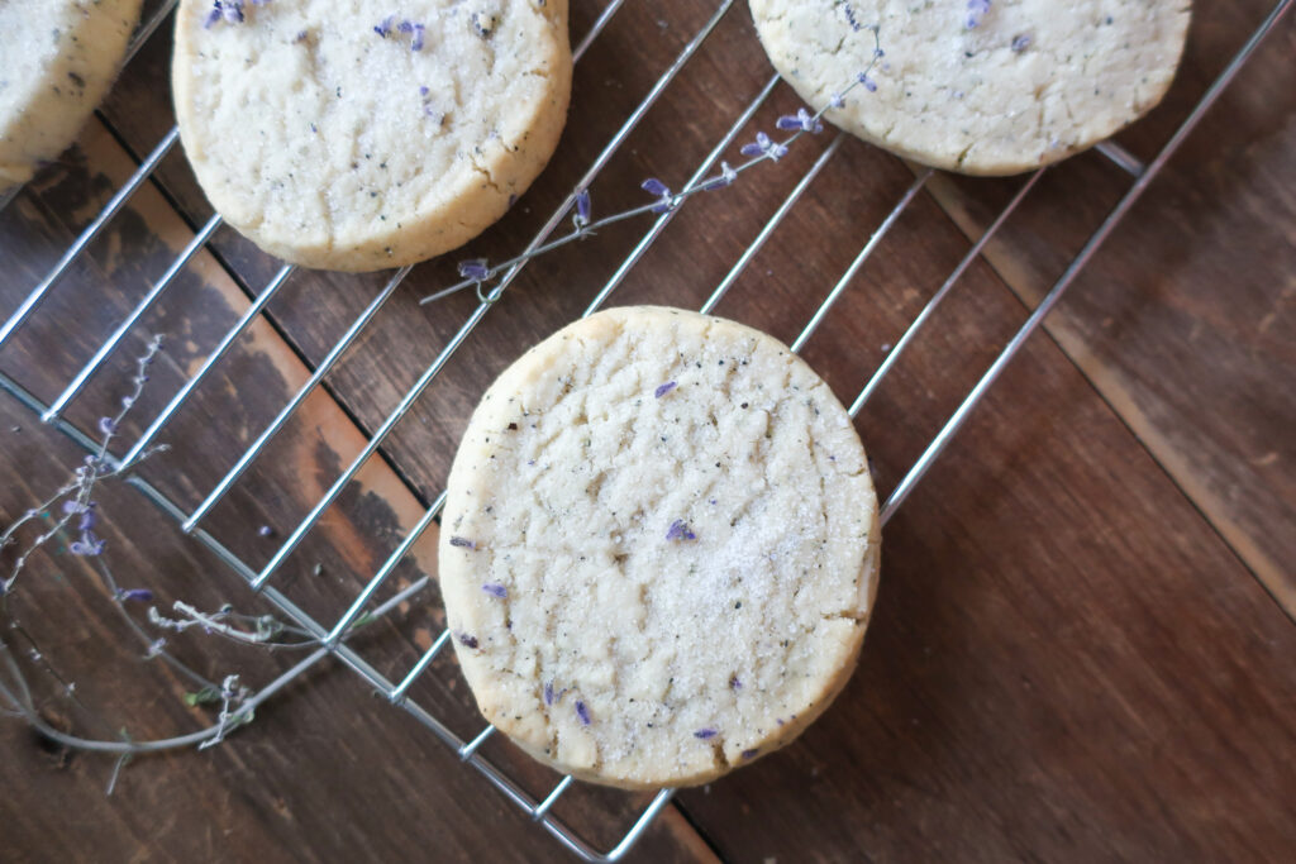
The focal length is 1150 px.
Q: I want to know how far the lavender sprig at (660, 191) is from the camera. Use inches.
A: ~6.6 in
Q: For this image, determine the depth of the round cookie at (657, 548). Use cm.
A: ~16.0 cm
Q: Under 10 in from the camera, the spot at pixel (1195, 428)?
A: yes
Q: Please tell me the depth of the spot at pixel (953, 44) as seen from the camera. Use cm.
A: ~16.4 cm
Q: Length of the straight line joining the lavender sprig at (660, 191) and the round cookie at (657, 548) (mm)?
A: ~51 mm
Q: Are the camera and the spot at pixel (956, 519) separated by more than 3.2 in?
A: yes
